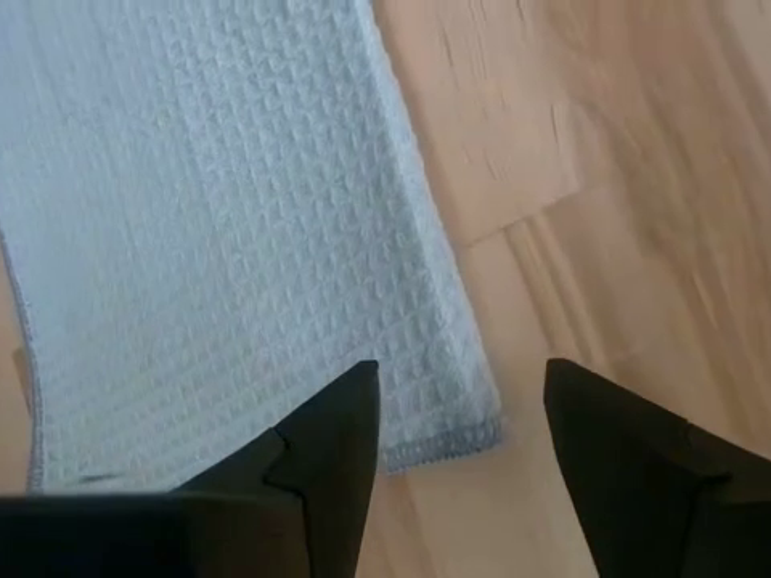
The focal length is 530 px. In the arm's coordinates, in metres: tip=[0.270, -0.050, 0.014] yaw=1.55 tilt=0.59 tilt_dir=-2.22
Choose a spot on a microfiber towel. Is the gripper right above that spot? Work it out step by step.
Microfiber towel: at (230, 259)
Spot straight below the gripper: (511, 369)
Error right in the picture ≈ -0.094 m
Error up in the picture ≈ 0.029 m
Picture right, in the arm's axes = (cos(yaw), sin(yaw)) = (cos(1.55), sin(1.55)) = (0.021, 1.000)
Picture up, in the arm's axes = (-sin(yaw), cos(yaw)) = (-1.000, 0.021)
Move = error right * picture right + error up * picture up = -0.094 * (0.021, 1.000) + 0.029 * (-1.000, 0.021) = (-0.031, -0.093) m
Target = tip + move = (0.270, -0.050) + (-0.031, -0.093) = (0.239, -0.143) m
Distance to move = sqrt((-0.031)^2 + (-0.093)^2) = 0.098 m
Lined up (within 0.02 m)? 0.098 >= 0.02, so no
